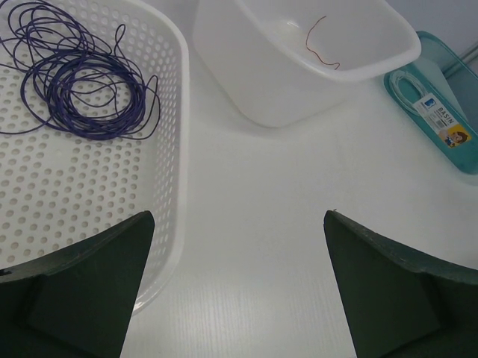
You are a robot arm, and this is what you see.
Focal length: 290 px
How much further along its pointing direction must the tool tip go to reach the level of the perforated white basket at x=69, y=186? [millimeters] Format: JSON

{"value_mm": 107}

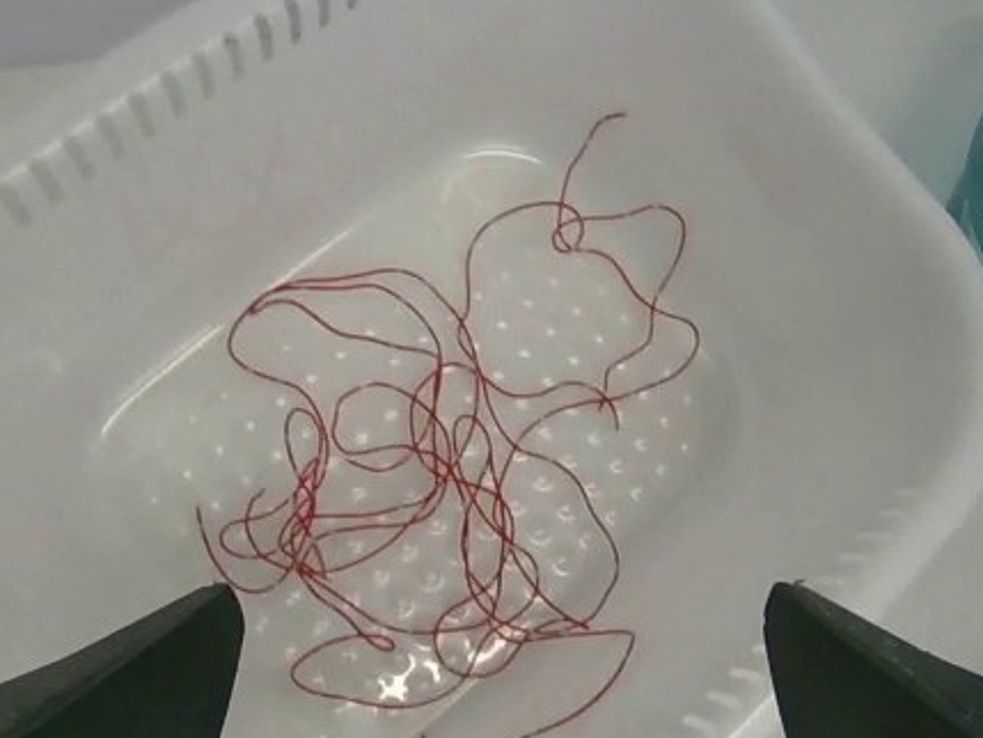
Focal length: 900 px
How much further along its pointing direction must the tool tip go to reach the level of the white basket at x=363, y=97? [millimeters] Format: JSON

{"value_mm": 263}

